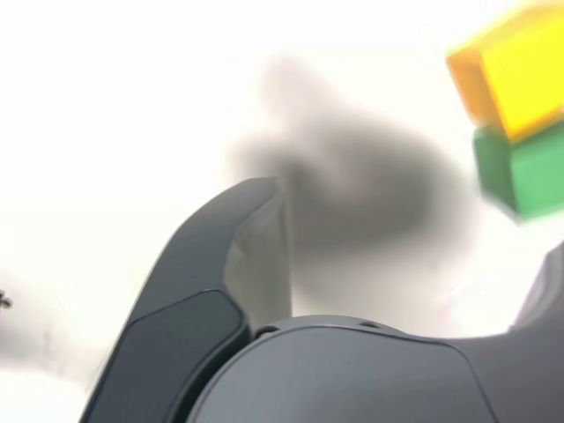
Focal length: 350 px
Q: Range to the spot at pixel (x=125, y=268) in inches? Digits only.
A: 9.9
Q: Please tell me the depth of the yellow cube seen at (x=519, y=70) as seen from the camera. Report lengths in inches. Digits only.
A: 5.6
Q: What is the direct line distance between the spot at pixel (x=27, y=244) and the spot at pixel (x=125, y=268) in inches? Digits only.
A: 2.8
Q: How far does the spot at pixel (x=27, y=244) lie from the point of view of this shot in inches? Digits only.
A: 9.7
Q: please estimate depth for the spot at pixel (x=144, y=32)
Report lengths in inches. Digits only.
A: 7.0
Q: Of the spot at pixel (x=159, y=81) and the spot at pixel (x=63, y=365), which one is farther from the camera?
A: spot at pixel (x=63, y=365)
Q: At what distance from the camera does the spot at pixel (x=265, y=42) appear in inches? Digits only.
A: 7.0
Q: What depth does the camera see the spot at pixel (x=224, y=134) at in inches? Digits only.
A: 7.9
